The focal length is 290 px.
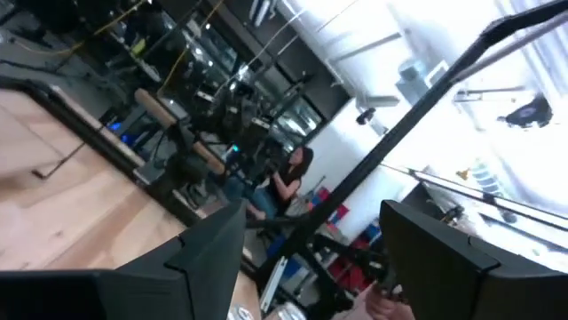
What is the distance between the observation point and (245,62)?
12.916 ft

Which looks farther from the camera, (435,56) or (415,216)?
(435,56)

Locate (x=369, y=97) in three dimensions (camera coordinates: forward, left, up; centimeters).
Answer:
(422.4, -122.0, 96.0)

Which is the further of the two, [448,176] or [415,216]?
[448,176]

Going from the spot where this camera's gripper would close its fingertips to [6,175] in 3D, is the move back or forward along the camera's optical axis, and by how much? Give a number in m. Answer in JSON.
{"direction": "forward", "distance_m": 0.242}

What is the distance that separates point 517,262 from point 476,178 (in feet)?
11.691

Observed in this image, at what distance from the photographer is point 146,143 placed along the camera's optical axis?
7.586ft

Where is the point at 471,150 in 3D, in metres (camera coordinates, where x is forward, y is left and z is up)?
(3.140, -2.036, 0.132)

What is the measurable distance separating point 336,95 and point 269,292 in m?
3.947

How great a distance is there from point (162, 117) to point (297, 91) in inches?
105.46

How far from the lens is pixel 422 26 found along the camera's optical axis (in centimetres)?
262.9

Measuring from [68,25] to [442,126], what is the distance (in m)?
4.310

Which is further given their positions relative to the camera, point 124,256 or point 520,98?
point 520,98

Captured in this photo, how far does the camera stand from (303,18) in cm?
399.5

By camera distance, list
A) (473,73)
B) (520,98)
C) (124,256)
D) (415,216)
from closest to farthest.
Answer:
(415,216)
(124,256)
(473,73)
(520,98)

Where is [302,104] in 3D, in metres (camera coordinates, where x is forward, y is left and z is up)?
(4.271, -0.230, 0.862)

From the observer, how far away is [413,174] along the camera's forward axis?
373.1 centimetres

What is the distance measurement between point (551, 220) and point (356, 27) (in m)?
2.711

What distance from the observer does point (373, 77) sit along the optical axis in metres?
3.860

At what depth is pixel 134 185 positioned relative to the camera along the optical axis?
69.9cm

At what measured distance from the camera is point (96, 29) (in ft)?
10.337

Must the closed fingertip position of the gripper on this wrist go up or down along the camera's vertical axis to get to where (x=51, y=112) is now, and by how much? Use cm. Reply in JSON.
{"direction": "up", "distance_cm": 13.2}

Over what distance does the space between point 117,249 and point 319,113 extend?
13.246 ft

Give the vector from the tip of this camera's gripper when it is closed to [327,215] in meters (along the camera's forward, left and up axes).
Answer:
(0.762, -0.112, -0.141)

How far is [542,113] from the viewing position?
218.4 cm

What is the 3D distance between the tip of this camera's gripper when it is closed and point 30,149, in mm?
487

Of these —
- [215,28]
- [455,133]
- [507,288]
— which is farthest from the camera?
[215,28]
